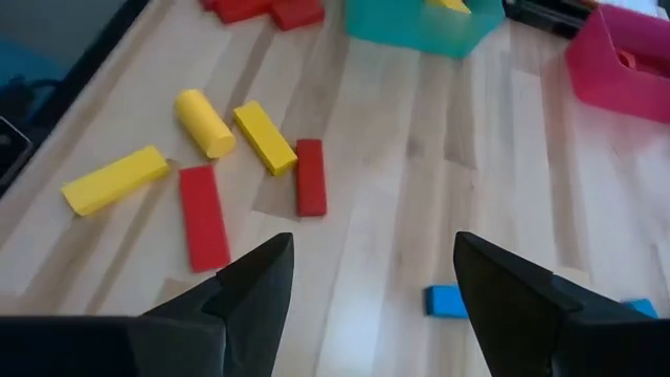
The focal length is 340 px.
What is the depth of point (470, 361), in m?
0.29
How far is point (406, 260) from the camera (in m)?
0.31
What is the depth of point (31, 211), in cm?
26.3
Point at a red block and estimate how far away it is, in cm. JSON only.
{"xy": [203, 215], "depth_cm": 27.7}
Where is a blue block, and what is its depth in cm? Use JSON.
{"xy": [445, 305], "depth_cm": 28.7}
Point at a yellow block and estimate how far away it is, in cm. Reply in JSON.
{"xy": [115, 179], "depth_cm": 27.4}
